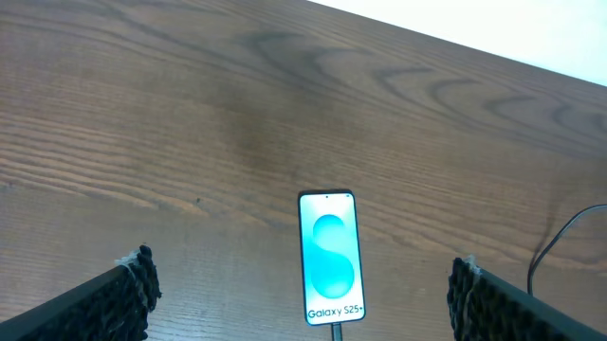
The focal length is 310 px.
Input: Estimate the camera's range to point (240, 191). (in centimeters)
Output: 38.7 cm
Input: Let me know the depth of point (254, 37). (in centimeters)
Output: 44.4 cm
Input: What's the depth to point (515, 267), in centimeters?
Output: 44.4 cm
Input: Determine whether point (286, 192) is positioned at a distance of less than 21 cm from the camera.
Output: no
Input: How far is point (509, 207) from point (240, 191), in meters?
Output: 0.403 m
